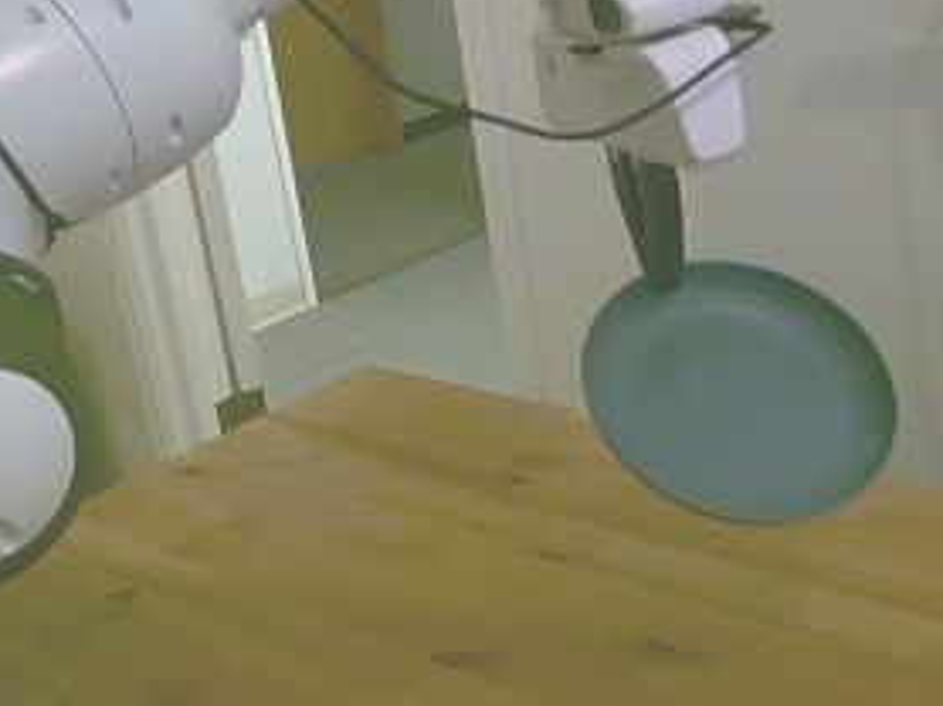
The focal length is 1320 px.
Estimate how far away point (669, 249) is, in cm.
83.1
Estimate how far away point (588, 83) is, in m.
0.82
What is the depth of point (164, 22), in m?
0.53
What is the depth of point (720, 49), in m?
0.72
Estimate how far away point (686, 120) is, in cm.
71.7
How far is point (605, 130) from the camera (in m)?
0.82
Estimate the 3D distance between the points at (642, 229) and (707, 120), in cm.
12.9
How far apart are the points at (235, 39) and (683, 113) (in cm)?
25.4
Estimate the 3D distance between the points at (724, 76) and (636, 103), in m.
0.07
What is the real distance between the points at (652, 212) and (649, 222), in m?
0.009
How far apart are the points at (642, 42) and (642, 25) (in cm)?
1.4
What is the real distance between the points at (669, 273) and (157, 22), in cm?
40.2
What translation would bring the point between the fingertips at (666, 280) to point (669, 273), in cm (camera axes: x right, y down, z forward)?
0.1, -0.5, -1.1
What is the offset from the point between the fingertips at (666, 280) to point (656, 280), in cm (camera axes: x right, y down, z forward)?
-0.7, 0.0, -1.0
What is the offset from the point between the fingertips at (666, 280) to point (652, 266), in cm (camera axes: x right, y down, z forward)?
-1.0, -0.9, -1.2
